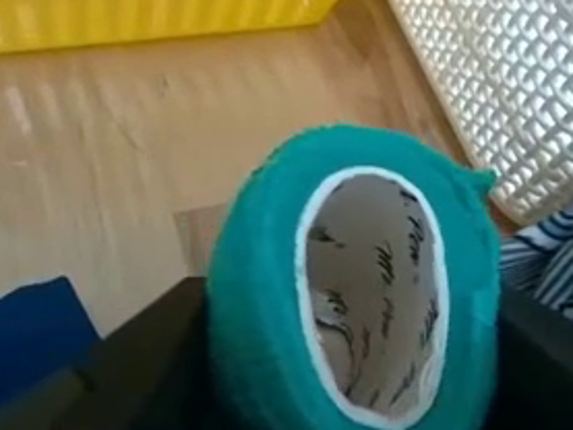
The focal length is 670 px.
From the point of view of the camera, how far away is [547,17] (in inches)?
4.95

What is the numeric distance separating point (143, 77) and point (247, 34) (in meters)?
0.03

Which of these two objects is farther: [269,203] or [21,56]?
[21,56]

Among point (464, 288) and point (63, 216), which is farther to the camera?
point (63, 216)

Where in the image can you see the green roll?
[352,338]

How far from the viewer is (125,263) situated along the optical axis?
13.7cm

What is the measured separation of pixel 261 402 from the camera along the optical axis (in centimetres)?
7.9

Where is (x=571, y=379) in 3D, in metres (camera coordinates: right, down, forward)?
(0.031, 0.018, 0.073)

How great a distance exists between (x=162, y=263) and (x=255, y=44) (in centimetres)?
6.5

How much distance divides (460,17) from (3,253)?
0.361 feet

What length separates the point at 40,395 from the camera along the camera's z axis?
67mm

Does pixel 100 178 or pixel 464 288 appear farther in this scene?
pixel 100 178

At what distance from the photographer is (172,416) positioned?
0.08 m

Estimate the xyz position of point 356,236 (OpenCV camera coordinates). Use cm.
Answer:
(1.0, 0.3, 10.2)

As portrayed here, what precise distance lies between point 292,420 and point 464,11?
107mm

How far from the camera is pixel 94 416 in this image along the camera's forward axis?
63 mm

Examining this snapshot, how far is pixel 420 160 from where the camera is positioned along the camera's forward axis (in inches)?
3.69

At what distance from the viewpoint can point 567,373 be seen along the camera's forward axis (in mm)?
74
